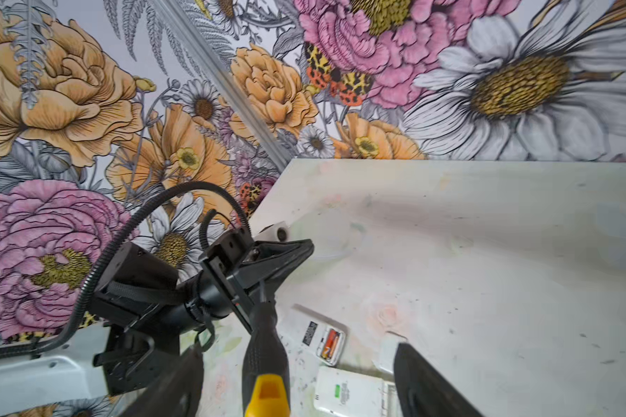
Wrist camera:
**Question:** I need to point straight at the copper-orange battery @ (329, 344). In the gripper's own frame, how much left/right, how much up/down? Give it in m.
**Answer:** right 0.055; down 0.265

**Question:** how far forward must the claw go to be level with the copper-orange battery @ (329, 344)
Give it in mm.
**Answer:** 209

